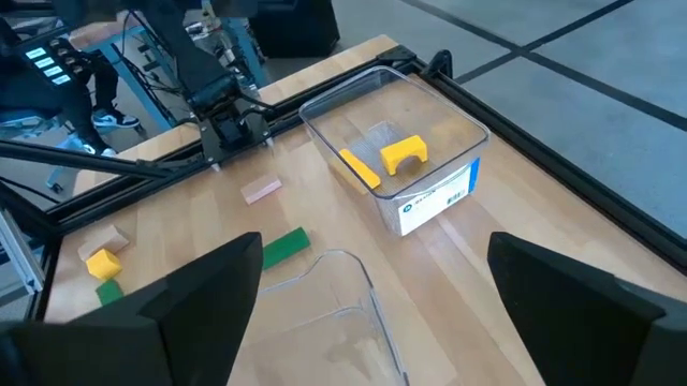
Query: With pixel x growing to the right, is the gripper's x-coordinate larger or smaller than the yellow arch block near (409, 148)'s in the camera image?
Result: smaller
Query: Looking from the camera, where would a wedge on the green block near (287, 246) stop it from drifting sideways into the yellow arch block near (409, 148), left or right?
Result: right
